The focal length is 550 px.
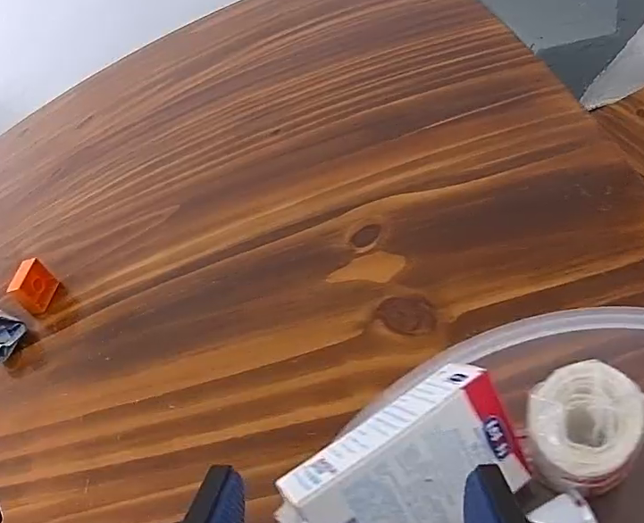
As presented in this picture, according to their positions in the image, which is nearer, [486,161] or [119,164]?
[486,161]

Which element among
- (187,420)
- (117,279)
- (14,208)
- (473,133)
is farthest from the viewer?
(14,208)

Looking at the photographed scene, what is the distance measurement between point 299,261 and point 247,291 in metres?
0.034

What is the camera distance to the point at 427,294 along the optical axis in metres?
0.259

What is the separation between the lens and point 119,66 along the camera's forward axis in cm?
77.5

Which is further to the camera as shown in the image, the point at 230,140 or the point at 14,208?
the point at 14,208

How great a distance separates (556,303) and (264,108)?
315mm

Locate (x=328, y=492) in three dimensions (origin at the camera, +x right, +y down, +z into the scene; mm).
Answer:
(1, 65, 146)

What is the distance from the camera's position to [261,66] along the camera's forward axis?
0.534 m

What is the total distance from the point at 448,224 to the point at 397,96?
151mm

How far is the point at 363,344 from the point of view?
0.254m

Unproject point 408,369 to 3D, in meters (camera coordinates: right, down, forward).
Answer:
(0.038, 0.047, 0.235)

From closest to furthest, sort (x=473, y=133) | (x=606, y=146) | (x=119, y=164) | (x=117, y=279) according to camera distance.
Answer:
1. (x=606, y=146)
2. (x=473, y=133)
3. (x=117, y=279)
4. (x=119, y=164)

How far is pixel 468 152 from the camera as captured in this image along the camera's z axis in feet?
1.055

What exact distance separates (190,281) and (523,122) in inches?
9.07

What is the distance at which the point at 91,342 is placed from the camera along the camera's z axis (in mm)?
336

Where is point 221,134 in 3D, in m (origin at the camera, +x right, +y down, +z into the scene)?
(-0.086, -0.110, 0.459)

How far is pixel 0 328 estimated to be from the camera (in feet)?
1.180

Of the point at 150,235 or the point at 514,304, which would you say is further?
the point at 150,235

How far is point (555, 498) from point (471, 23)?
416 millimetres

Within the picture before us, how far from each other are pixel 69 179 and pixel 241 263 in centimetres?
32.4

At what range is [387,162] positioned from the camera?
1.123 ft

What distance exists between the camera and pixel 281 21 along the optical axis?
0.615 meters
